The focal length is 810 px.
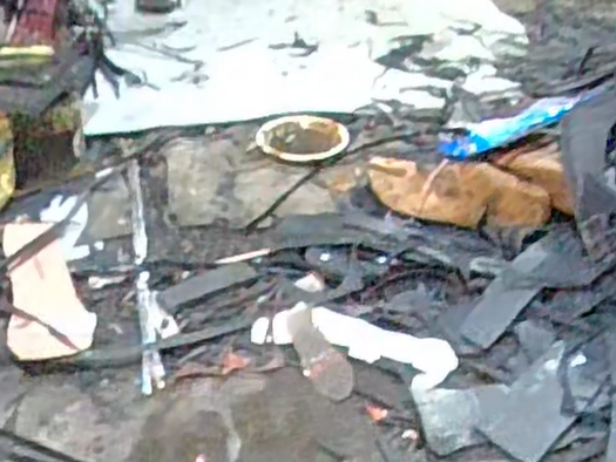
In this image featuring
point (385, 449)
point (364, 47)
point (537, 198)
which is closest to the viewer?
point (385, 449)

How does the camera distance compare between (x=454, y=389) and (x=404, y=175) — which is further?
(x=404, y=175)

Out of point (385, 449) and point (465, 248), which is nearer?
point (385, 449)

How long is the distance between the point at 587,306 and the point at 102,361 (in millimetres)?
544

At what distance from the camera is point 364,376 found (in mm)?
881

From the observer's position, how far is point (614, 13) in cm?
185.0

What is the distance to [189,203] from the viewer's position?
1113mm

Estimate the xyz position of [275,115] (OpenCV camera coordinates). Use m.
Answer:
(-0.053, -0.187, 1.314)

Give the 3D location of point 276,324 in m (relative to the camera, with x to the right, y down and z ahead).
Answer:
(-0.037, 0.109, 0.952)

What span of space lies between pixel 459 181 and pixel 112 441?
55.4 cm

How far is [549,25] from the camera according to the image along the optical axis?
183.0 cm

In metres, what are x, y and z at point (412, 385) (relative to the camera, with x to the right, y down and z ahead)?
(0.111, 0.165, 0.871)

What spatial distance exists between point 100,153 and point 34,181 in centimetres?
12.2

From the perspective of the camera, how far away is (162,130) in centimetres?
126.3

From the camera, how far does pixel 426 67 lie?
1530 mm

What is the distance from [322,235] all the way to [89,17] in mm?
848

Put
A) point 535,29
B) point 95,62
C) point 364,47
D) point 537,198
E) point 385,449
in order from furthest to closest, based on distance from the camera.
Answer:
point 535,29, point 364,47, point 95,62, point 537,198, point 385,449

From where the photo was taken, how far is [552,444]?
2.651 feet

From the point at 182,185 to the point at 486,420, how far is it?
535mm

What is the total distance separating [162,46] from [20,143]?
0.52 m

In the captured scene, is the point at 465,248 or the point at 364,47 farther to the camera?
the point at 364,47

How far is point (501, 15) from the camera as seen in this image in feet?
6.08

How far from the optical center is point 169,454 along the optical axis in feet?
2.59
